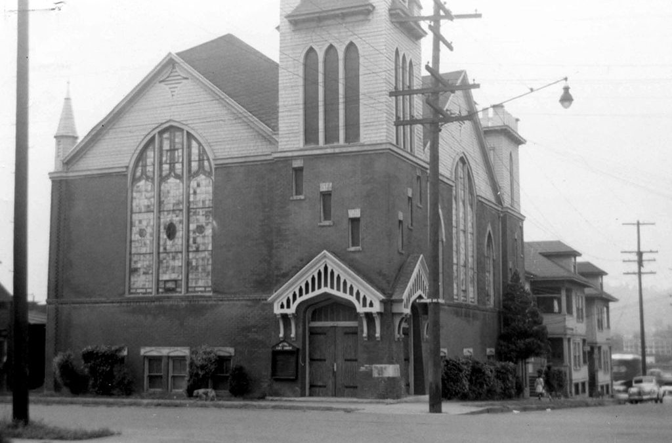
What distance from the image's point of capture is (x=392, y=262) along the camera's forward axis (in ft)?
115

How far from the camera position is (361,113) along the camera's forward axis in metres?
35.4

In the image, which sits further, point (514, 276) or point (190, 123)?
point (514, 276)

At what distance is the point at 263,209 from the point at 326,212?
10.1 feet

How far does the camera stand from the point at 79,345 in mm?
40062

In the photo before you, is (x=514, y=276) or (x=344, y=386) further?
(x=514, y=276)

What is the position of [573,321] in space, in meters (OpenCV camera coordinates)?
(15.08, 6.37, 62.81)

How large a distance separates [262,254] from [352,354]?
5406mm

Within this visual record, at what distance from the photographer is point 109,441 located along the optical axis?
18.8 meters

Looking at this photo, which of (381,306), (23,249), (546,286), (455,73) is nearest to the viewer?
(23,249)

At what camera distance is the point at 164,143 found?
39.8m

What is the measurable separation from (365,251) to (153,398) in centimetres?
964

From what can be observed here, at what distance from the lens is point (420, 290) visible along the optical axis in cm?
3628

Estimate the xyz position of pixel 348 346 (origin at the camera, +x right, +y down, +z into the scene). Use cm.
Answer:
(43, 443, 3522)

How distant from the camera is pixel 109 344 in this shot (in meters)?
39.5

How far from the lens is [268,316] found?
121 feet

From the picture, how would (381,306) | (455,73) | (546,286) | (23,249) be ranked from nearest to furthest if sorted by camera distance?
(23,249) → (381,306) → (455,73) → (546,286)

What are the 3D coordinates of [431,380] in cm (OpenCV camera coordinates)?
(274, 457, 2841)

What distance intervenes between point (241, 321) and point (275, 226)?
403 centimetres

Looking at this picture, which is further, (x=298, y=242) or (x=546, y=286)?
(x=546, y=286)

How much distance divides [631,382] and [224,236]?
137ft

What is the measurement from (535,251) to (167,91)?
116 ft

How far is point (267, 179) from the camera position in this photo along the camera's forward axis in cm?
3756
